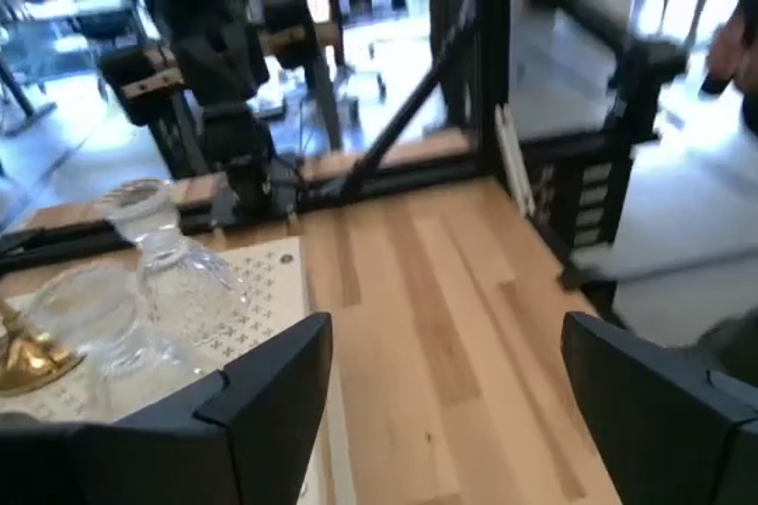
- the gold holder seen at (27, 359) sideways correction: left by 0.244 meters
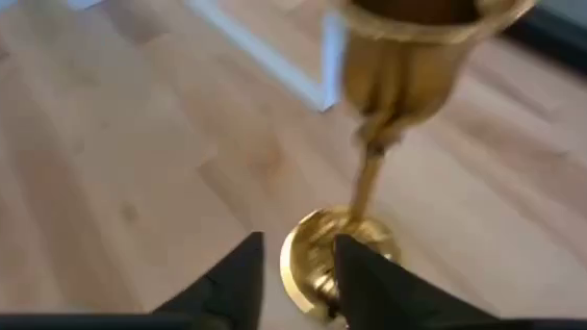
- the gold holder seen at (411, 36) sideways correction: right by 0.015 meters
